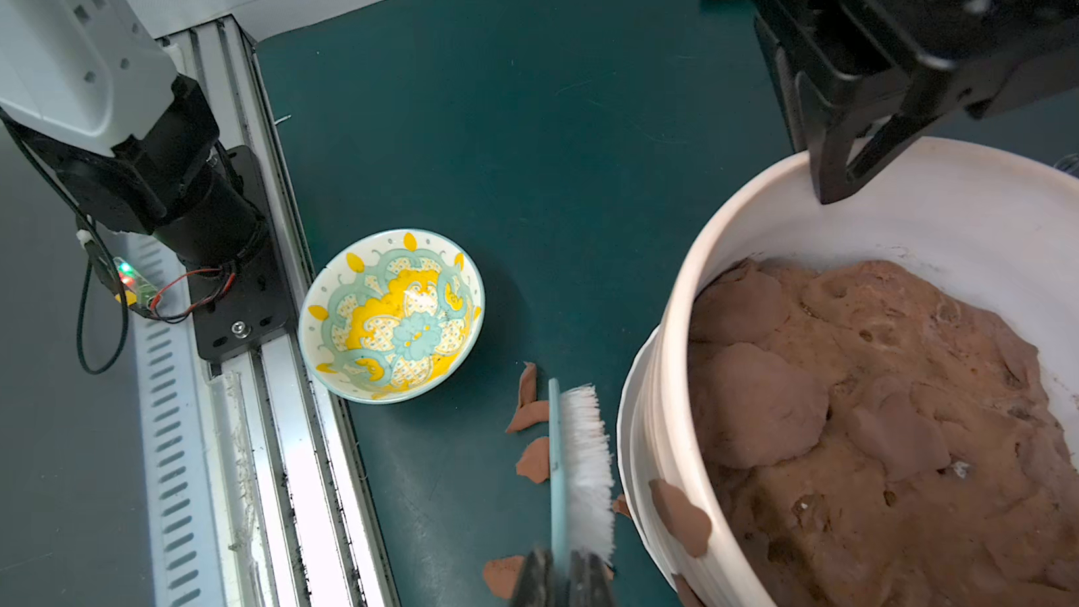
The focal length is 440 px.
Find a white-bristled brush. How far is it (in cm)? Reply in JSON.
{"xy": [576, 427], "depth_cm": 11.5}
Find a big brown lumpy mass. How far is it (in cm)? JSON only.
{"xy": [918, 523], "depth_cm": 18.5}
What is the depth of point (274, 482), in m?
0.320
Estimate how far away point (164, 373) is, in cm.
35.9
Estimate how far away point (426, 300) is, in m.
0.361
